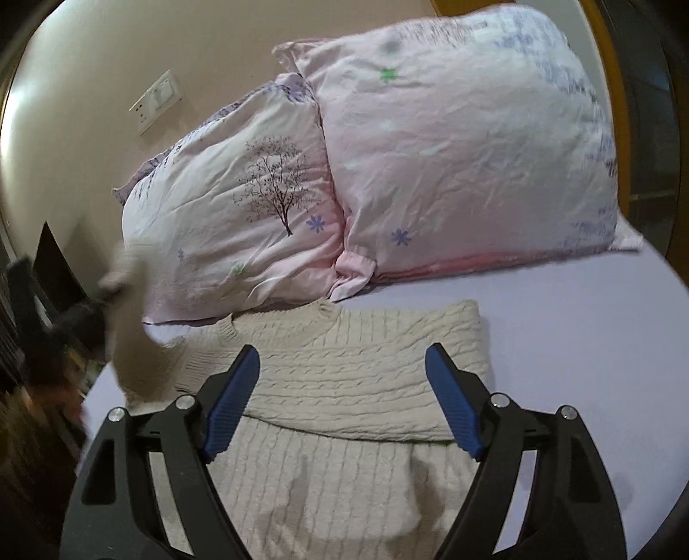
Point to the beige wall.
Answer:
(86, 65)

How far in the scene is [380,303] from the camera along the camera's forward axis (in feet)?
1.237

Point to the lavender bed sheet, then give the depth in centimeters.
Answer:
(560, 328), 22.7 centimeters

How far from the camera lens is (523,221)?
11.05 inches

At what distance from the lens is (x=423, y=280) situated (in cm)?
38.9

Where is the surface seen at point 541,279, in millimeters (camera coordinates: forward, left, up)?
(295, -276, 9)

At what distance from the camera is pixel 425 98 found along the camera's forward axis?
0.248 m

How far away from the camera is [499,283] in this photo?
324 mm

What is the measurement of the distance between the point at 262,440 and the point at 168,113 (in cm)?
69.3

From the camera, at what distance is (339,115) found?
0.317 m

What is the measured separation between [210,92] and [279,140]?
27.9cm

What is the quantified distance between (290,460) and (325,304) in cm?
22.6

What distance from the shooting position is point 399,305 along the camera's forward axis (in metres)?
0.363

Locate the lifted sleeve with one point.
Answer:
(129, 336)

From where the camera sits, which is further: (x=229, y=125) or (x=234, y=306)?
(x=234, y=306)

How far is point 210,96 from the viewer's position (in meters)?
0.411

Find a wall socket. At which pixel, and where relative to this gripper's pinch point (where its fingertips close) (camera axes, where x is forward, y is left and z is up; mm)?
[157, 101], offset (275, 456, 484)

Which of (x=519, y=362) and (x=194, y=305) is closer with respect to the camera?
(x=519, y=362)

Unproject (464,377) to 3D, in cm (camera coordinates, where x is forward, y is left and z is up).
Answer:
(8.7, -4.5, -3.4)

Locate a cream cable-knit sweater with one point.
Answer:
[345, 379]

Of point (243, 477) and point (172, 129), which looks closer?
point (243, 477)

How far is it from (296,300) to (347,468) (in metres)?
0.283
